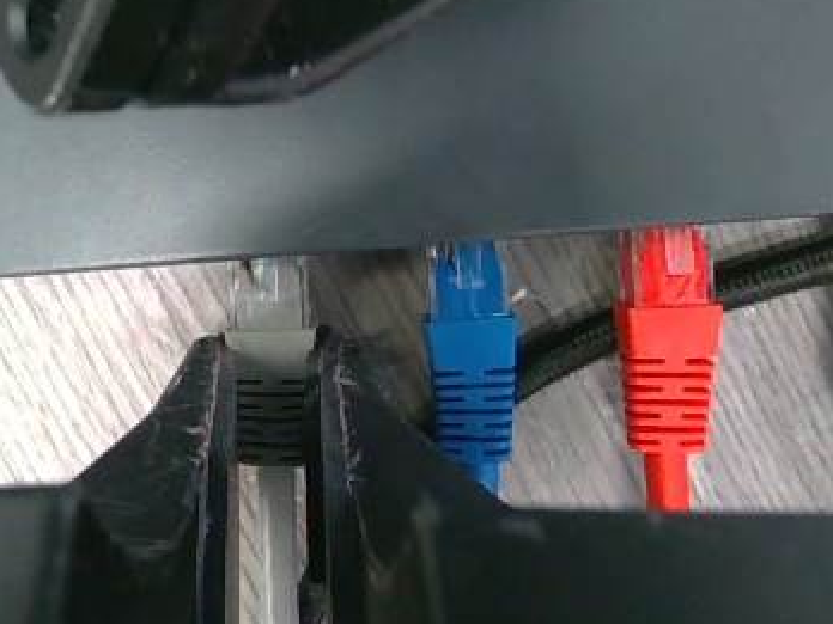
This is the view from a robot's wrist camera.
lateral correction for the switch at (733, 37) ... right
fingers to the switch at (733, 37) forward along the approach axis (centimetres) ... 1.8
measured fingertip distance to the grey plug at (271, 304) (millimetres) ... 17
